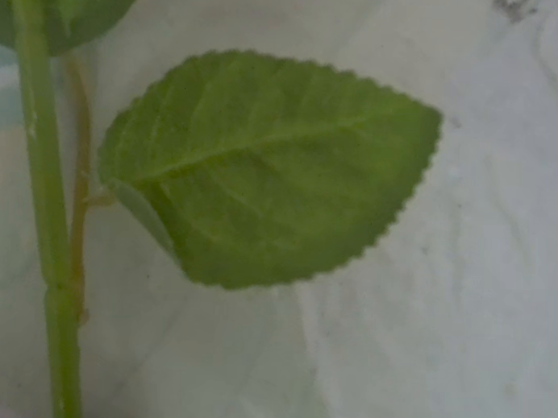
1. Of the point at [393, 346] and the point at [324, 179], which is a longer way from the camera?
the point at [393, 346]
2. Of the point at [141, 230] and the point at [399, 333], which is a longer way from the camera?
the point at [399, 333]
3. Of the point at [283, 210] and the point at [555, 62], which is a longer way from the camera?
the point at [555, 62]
